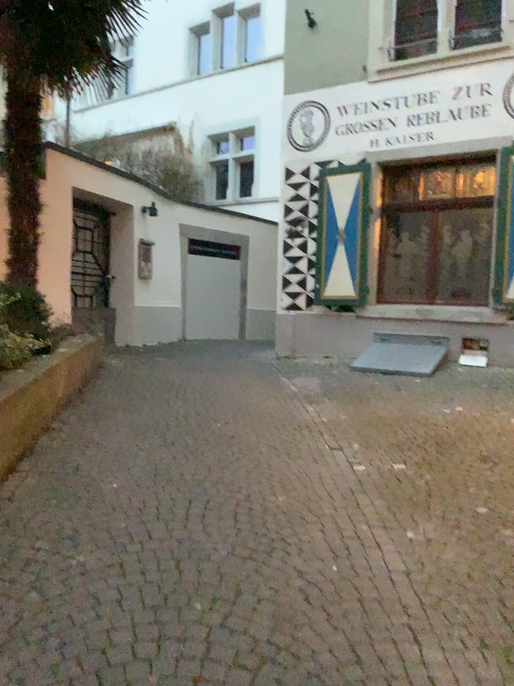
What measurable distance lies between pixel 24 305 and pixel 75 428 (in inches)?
45.6

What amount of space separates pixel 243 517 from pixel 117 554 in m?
0.71

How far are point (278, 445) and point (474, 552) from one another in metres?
1.75

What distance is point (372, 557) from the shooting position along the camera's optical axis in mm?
2588

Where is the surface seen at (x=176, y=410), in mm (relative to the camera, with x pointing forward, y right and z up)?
(4938, -689, -648)

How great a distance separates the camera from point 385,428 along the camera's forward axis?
470 centimetres

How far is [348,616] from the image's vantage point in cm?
212

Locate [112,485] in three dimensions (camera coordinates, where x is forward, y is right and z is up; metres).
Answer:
(3.15, -0.80, -0.83)

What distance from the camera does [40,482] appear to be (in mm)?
3096

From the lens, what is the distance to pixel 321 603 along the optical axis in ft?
7.19

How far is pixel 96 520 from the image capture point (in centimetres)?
271

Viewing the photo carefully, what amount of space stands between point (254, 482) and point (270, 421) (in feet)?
4.84

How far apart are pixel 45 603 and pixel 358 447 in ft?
8.70

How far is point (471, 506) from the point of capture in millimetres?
3164

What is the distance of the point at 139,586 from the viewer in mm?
2174

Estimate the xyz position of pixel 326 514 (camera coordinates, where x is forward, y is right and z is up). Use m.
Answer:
(3.01, 0.37, -0.95)

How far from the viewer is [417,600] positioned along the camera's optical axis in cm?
226
